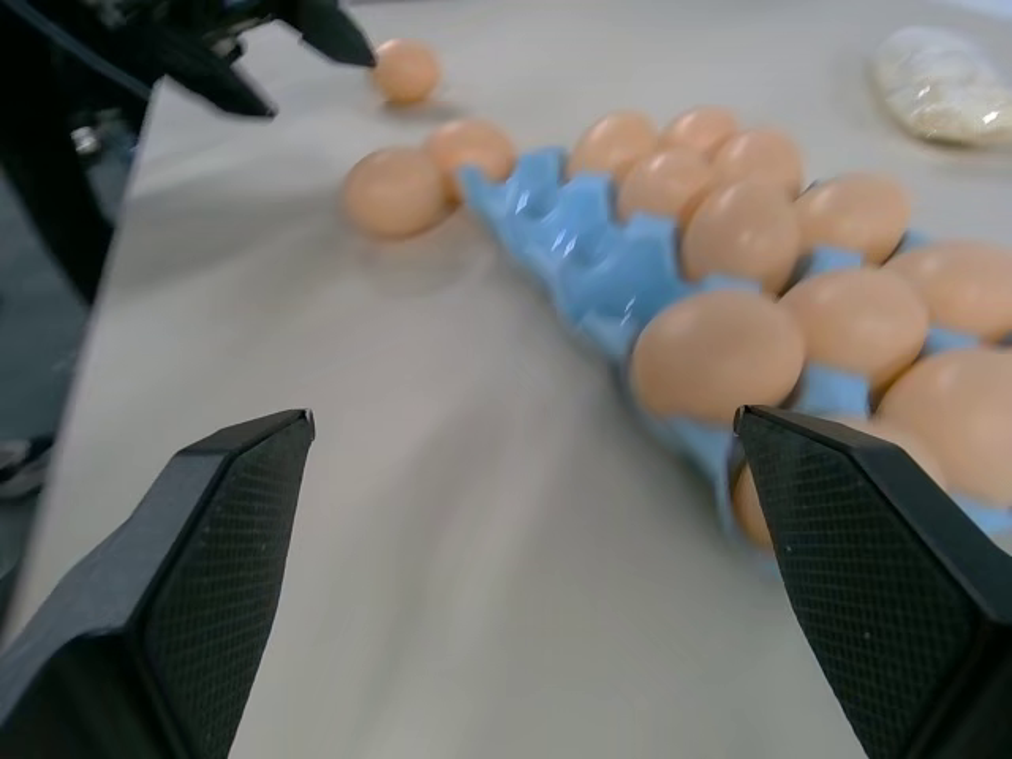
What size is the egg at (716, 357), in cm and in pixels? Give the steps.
Physical span ≈ 4.9 cm
Endpoints: (631, 357), (802, 357)
Apparent span = 802 - 631 = 171 px
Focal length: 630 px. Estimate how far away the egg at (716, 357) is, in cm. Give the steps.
Depth = focal length * physical span / apparent span = 630 * 4.9 / 171 = 18.1 cm
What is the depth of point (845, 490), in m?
0.074
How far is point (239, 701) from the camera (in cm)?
7.2
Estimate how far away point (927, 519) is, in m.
0.064
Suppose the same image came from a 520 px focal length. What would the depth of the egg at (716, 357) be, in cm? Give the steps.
Depth = focal length * physical span / apparent span = 520 * 4.9 / 171 = 14.9 cm
